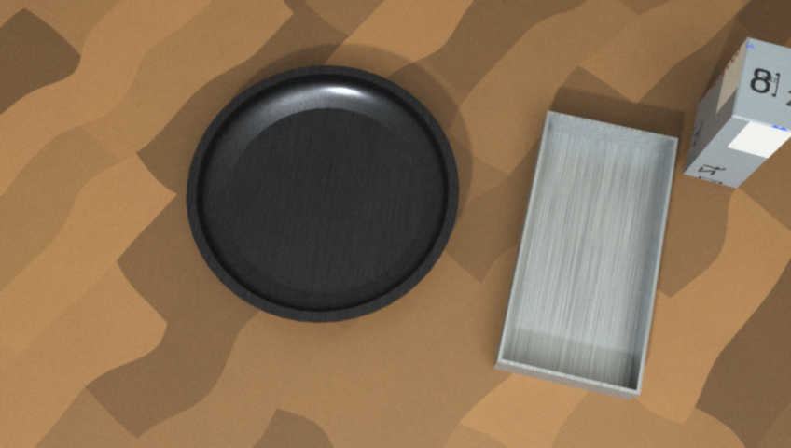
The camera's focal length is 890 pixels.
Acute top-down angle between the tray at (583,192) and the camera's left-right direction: 77°
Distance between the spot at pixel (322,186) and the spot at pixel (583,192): 131mm
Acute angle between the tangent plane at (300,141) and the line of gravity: 90°
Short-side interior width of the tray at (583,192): 62mm
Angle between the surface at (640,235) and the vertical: 90°
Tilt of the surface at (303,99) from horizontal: 28°
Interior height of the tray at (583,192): 17mm
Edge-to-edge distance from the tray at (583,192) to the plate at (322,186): 33mm
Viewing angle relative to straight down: 18°
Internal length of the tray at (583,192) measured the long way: 125mm
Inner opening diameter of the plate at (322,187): 123mm
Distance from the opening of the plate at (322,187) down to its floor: 14mm
